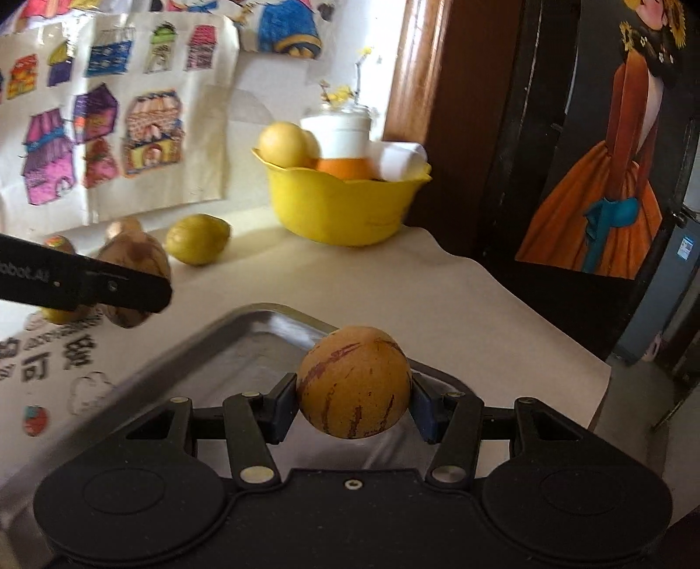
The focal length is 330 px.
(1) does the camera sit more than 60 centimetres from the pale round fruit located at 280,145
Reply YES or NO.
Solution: NO
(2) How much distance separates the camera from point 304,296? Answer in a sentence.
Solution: It's 29.9 centimetres away.
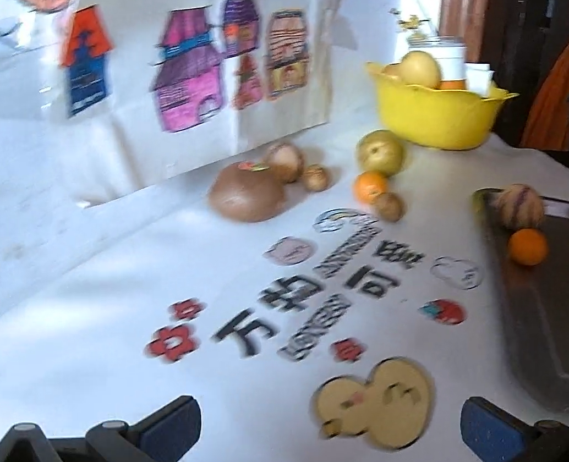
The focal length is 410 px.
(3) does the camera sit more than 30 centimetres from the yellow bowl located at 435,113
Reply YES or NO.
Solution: YES
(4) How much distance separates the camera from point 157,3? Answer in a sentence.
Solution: It's 28.2 centimetres away.
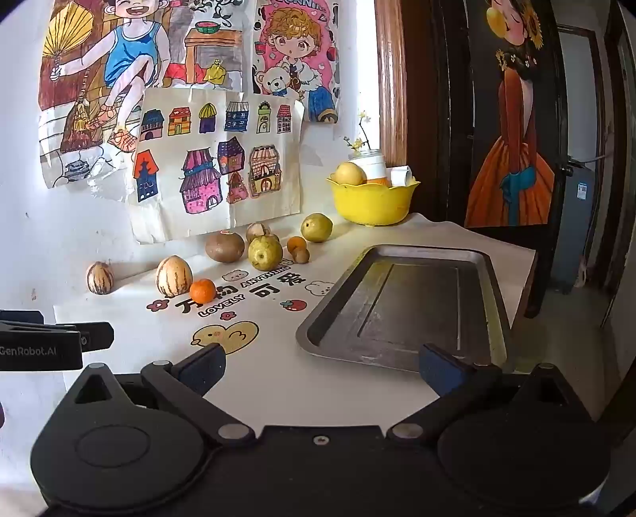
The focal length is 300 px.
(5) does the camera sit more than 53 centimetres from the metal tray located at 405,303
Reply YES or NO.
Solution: NO
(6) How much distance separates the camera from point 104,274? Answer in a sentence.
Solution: It's 34.8 centimetres away.
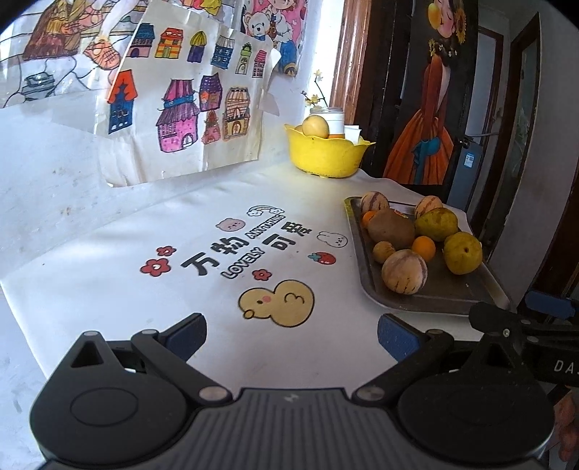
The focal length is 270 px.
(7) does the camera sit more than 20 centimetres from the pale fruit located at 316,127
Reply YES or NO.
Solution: YES
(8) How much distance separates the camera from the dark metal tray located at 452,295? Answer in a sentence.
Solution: It's 26.5 centimetres away.
